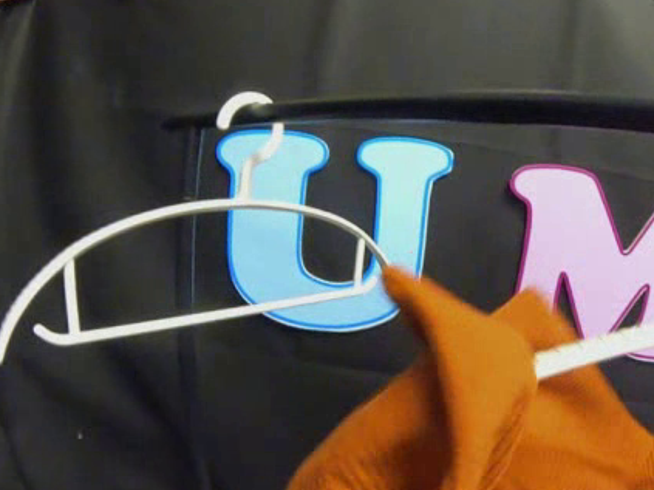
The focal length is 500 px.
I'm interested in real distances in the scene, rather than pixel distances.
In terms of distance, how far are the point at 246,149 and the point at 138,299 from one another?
0.30m

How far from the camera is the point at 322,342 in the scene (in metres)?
0.66

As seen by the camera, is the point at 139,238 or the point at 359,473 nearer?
the point at 359,473

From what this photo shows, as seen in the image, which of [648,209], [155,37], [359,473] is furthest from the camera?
[155,37]

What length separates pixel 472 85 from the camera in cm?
59.3

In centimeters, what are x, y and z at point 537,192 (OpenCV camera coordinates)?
(26.2, -7.8, 58.0)

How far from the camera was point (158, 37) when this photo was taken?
67.0cm

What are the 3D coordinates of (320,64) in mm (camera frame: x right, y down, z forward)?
(-18, -275, 629)

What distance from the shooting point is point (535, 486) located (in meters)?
0.16

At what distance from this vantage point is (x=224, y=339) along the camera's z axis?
0.69m

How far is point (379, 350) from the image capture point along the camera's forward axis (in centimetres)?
64.2

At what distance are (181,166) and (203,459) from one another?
0.51m

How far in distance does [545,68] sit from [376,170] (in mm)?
275

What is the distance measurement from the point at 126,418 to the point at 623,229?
0.84 meters

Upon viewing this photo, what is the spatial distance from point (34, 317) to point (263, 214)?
491 mm

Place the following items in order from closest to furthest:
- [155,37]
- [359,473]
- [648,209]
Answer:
1. [359,473]
2. [648,209]
3. [155,37]

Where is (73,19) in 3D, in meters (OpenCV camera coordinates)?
(-0.468, -0.440, 0.697)

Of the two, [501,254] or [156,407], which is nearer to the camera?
[501,254]

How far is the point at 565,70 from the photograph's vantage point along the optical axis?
1.850 ft

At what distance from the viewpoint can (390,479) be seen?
0.425 ft

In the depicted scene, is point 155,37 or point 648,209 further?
point 155,37

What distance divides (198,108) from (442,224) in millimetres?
388

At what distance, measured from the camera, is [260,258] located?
0.68 m
